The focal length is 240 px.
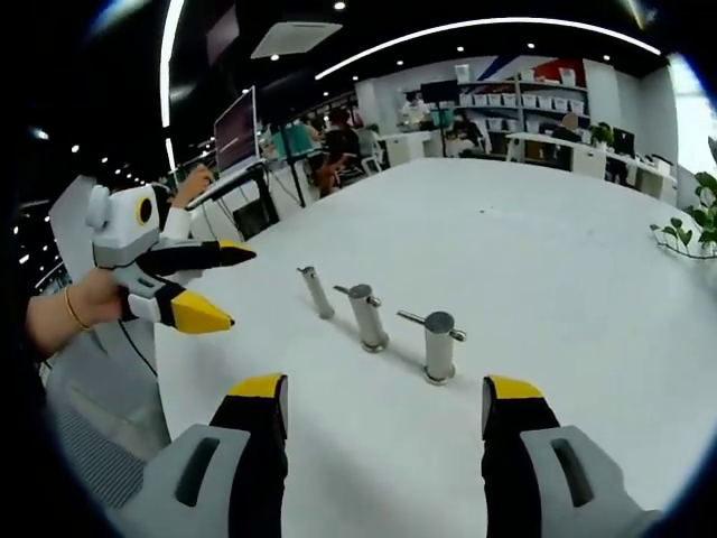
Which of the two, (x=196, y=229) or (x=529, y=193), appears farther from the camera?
(x=196, y=229)

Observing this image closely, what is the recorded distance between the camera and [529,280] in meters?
0.239

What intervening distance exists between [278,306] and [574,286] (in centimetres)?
38.0

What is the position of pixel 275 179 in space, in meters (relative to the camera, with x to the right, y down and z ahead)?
(-0.878, -0.835, 1.865)

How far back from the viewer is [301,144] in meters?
1.604

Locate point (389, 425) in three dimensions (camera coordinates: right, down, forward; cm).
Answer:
(1.2, 11.2, 15.0)

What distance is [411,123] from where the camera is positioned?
12.806 feet

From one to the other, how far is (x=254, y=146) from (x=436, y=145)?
3749 mm

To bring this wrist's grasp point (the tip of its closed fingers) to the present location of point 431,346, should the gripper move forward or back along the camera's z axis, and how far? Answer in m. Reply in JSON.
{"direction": "forward", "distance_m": 0.025}

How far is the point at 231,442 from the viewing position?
0.049 meters

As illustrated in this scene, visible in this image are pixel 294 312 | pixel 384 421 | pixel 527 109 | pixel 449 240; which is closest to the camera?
pixel 384 421

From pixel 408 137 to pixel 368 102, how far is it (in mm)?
2443

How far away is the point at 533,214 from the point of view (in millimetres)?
372

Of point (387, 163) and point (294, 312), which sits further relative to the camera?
point (387, 163)

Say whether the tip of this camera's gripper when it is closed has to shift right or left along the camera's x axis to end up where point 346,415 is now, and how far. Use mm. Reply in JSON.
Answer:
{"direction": "left", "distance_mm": 25}

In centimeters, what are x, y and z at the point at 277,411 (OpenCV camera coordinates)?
(-3.6, 5.1, 7.2)

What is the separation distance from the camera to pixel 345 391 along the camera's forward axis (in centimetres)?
18.1

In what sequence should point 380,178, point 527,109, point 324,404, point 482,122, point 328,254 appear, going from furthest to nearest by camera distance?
point 482,122 → point 527,109 → point 380,178 → point 328,254 → point 324,404

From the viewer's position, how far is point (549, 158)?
309.4 centimetres

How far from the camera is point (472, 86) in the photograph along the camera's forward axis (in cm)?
363.3

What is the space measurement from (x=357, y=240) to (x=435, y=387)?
0.292 meters

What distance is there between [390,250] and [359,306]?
19.0 centimetres

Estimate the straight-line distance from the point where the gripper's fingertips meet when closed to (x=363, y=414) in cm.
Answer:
6.1

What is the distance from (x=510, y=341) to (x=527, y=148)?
4967 mm

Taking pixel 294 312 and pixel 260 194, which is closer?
pixel 294 312

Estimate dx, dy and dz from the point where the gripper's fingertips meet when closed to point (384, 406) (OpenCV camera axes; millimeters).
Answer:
(5, 41, 39)

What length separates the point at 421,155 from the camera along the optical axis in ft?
10.917
